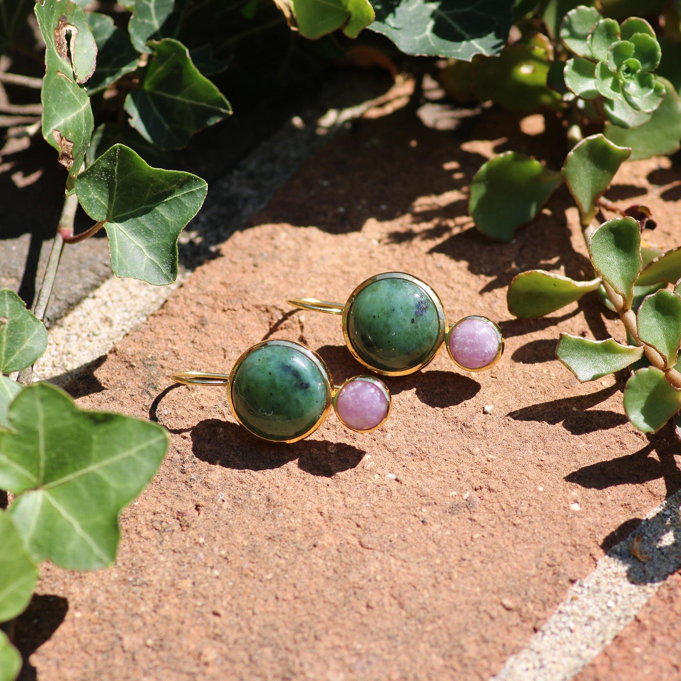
Query: I'm about to grab the gold bezel setting located at 306,354. How wide is it? (Unit: millimeters) A rough figure will do.
Result: 15 mm
Query: Can I get the width of the round green stone located at 279,392? (Unit: millimeters) A rough figure will do.
Result: 14 mm
